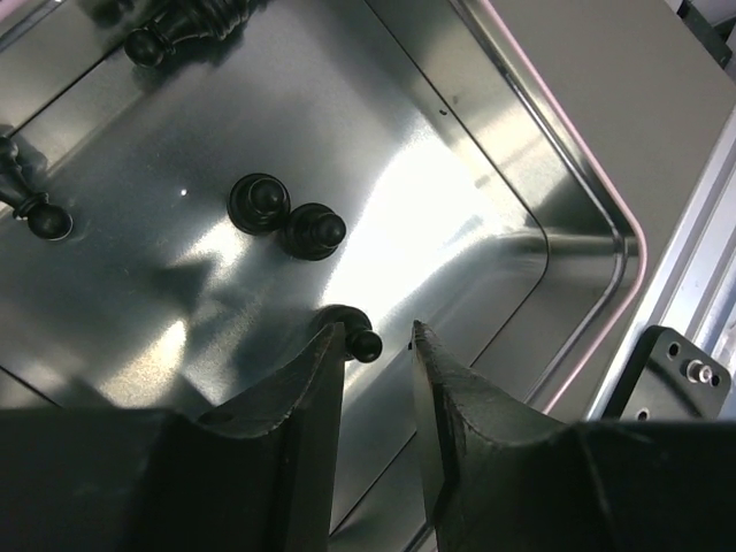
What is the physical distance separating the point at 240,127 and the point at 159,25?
0.126 ft

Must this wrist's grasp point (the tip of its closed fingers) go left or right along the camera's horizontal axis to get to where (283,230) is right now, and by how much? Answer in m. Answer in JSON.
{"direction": "left", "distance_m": 0.034}

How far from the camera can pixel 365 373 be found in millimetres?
186

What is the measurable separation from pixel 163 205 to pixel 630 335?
233mm

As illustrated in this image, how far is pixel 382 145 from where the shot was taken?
179mm

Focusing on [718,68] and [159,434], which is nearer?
[159,434]

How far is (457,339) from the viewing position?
7.84 inches

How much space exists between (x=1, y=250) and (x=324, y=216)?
0.335 ft

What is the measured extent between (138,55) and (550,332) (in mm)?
175

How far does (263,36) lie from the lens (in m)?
0.160

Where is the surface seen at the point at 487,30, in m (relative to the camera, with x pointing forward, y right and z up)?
(0.139, 0.035, 0.077)

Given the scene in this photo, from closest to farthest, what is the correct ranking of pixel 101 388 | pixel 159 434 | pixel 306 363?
1. pixel 159 434
2. pixel 306 363
3. pixel 101 388

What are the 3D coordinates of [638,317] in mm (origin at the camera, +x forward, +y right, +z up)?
(240, 142, -22)

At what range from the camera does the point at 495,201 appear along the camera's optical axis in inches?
7.83

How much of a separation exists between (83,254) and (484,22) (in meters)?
0.149

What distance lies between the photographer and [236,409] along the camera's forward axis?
0.078 meters

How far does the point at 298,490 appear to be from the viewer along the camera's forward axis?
0.224 feet

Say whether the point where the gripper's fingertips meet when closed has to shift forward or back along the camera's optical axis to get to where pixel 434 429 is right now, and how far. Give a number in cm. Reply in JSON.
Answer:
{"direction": "back", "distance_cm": 6.9}

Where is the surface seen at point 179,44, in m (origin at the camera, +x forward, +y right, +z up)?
(0.151, -0.066, 0.079)

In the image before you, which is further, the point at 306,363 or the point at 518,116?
the point at 518,116

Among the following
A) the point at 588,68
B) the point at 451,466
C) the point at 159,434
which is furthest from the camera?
the point at 588,68

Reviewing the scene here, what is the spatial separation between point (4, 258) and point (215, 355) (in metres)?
0.072

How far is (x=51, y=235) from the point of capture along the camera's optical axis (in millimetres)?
131

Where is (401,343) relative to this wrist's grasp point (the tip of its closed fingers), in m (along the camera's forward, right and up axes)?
(0.041, 0.011, -0.009)

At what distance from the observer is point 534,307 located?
0.659ft

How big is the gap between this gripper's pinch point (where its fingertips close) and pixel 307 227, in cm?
4.3

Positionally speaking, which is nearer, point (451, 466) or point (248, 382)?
point (451, 466)
